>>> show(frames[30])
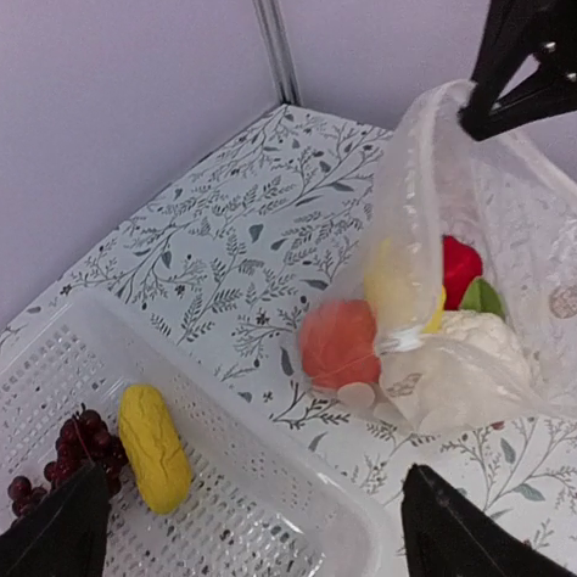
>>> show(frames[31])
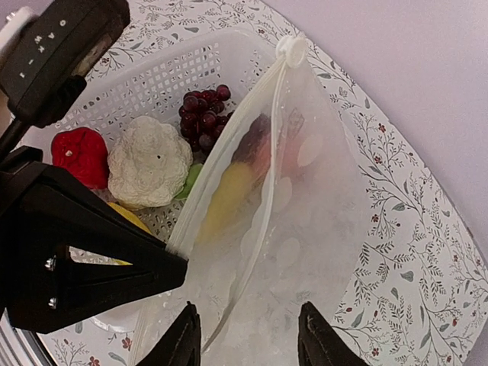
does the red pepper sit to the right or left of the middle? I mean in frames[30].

Right

